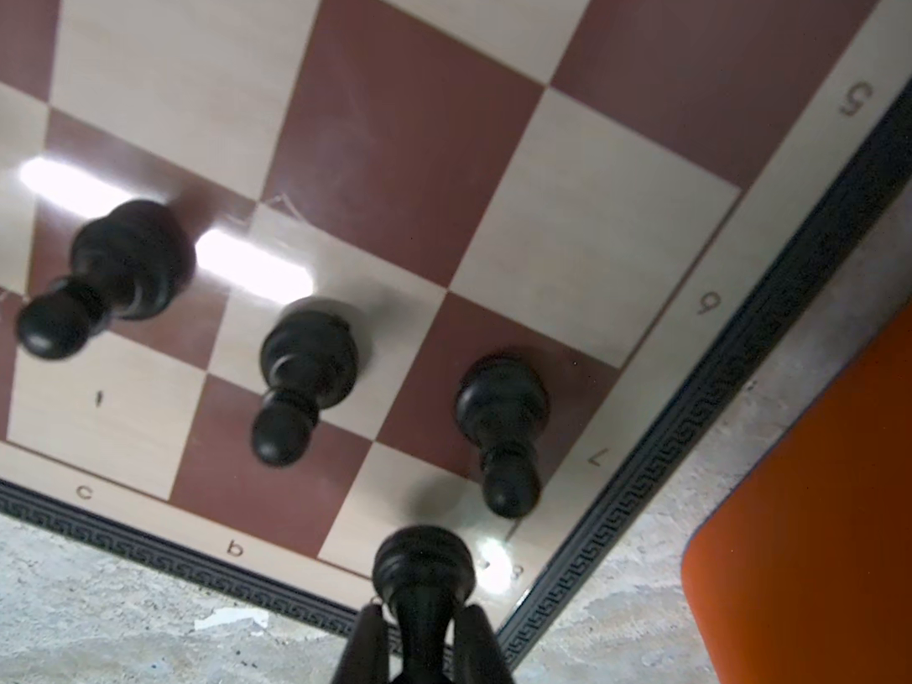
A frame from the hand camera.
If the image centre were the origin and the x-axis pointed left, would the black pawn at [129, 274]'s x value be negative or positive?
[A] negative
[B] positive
B

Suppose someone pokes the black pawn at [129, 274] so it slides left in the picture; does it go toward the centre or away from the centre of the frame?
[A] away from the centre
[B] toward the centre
A

